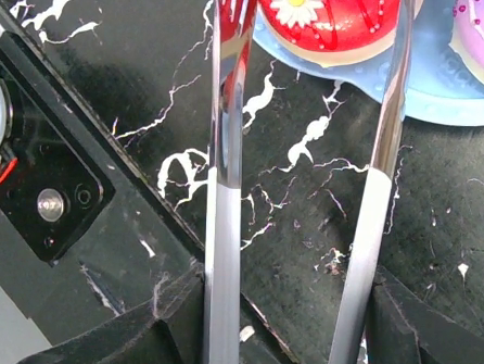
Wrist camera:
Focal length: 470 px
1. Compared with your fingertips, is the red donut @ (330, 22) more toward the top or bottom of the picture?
top
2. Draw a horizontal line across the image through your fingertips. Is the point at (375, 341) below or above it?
below
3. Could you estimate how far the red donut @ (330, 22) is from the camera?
approximately 6.7 inches
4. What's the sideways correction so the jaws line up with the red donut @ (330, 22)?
right by 0.6 inches
